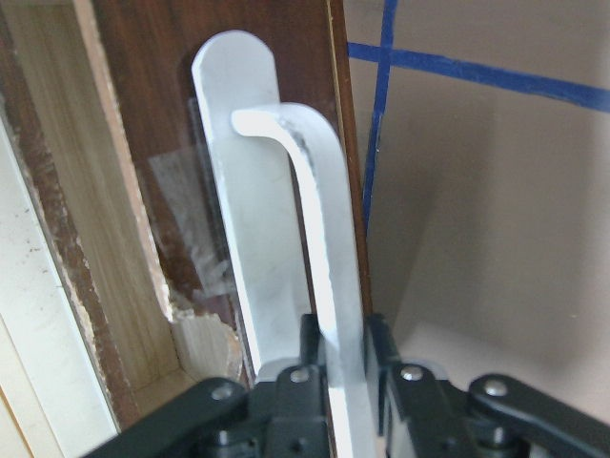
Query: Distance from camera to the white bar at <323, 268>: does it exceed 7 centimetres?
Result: yep
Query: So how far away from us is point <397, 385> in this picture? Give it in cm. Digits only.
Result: 10.7
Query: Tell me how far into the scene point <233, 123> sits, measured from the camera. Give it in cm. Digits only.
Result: 12.4
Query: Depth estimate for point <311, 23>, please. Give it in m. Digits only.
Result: 0.140
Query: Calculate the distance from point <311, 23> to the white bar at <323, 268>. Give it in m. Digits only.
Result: 0.078
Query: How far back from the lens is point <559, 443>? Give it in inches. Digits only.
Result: 3.4
